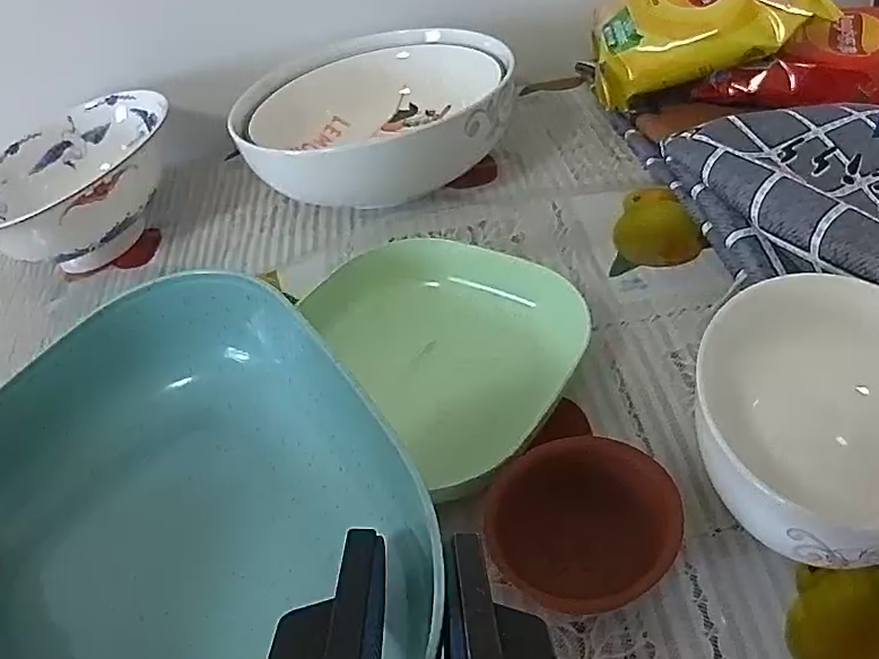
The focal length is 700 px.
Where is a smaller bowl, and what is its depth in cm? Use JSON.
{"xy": [583, 516], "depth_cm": 25.7}
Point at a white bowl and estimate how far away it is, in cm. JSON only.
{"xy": [841, 414], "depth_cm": 25.3}
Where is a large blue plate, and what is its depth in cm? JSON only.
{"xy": [170, 480], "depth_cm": 16.8}
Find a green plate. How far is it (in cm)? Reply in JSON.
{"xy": [464, 343], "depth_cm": 34.4}
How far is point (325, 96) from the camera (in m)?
0.503
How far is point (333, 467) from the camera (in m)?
0.152
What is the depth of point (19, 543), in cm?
17.2
